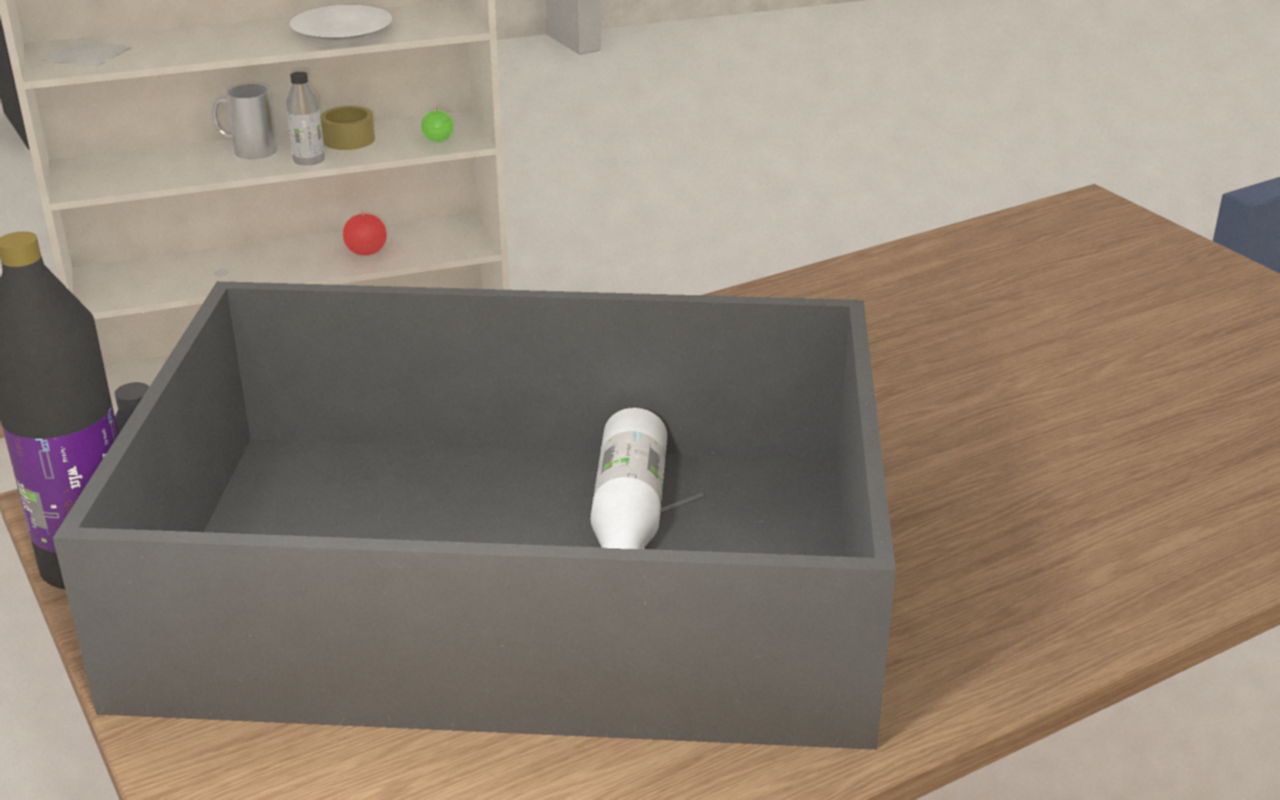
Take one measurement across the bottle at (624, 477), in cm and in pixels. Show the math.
True size ≈ 5.9 cm
Edges: (597, 475), (662, 482)
Size in pixels = √((662 − 597)² + (482 − 475)²) = 65 px
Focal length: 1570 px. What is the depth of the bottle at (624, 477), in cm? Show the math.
Distance = focal length × true size / size in pixels = 1570 × 5.9 / 65 = 142.5 cm
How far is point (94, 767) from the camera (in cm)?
214.1
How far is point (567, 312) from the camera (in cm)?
144.4
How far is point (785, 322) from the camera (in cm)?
143.5
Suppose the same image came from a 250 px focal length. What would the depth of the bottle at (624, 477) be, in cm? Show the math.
Distance = focal length × true size / size in pixels = 250 × 5.9 / 65 = 22.7 cm
